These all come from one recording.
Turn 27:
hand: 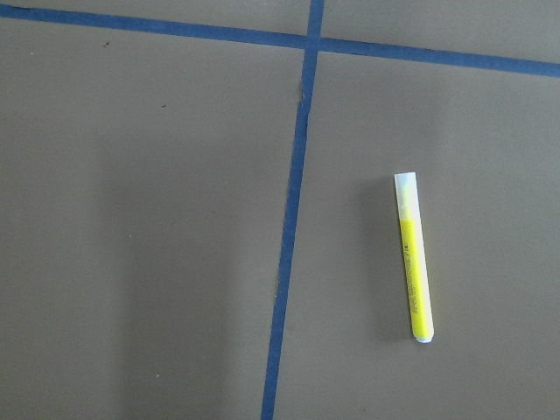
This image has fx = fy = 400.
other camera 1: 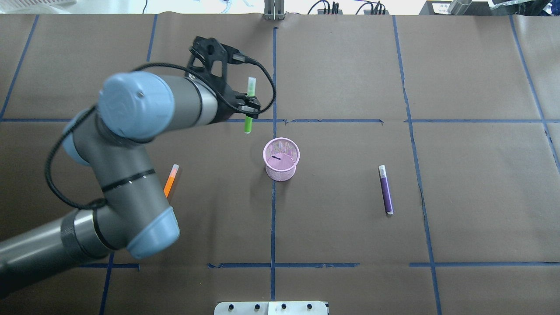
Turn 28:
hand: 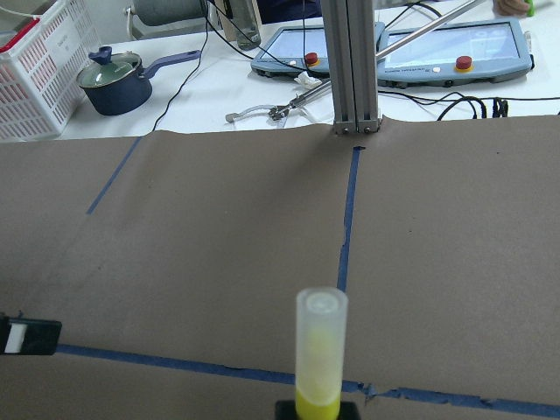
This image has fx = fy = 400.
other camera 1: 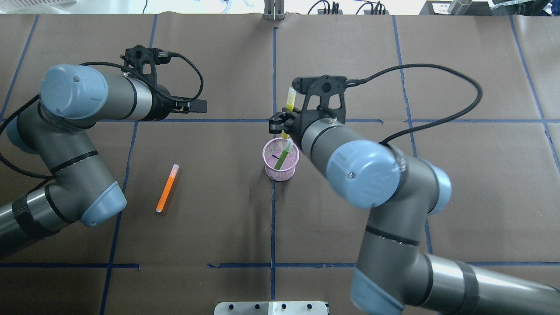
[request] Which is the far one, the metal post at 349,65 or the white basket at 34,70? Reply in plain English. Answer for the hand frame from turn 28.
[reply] It's the white basket.
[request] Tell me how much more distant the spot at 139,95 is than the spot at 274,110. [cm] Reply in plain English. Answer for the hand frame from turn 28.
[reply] by 15.8 cm
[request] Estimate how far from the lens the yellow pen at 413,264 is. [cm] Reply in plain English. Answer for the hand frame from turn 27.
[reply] The camera is 31.4 cm from the yellow pen at 413,264.
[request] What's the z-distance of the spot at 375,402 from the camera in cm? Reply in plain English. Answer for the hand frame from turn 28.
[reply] The depth is 35.6 cm.
